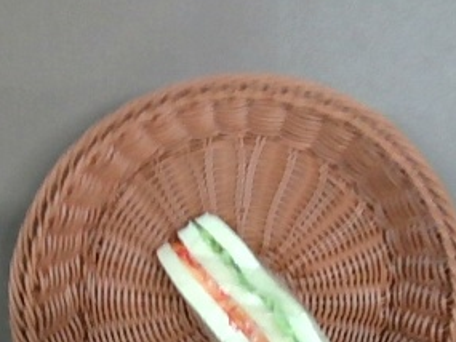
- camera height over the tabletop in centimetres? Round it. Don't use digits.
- Forty-three centimetres
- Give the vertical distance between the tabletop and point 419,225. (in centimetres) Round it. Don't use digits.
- Four centimetres
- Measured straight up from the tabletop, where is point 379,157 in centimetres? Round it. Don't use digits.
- Four centimetres
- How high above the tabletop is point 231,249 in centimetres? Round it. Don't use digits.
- Five centimetres
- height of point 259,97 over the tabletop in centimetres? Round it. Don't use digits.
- Five centimetres
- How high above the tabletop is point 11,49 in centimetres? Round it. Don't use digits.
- Zero centimetres
